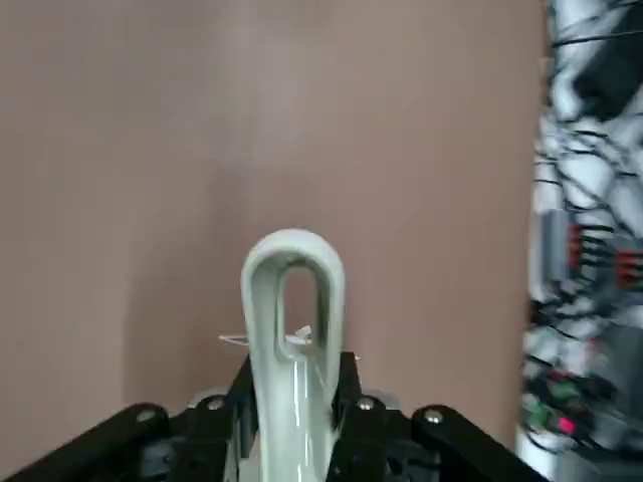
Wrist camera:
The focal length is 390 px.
[INFO] more remote of the point at x=92, y=111 and the point at x=512, y=197: point at x=512, y=197
[INFO] the point at x=264, y=456 vs the point at x=192, y=265 closest: point at x=264, y=456
[INFO] depth at the point at x=324, y=285 (cm): 12.5
[INFO] the point at x=74, y=407 distance to camera (cm): 36.3
[INFO] the point at x=384, y=297 z-depth (cm): 45.1
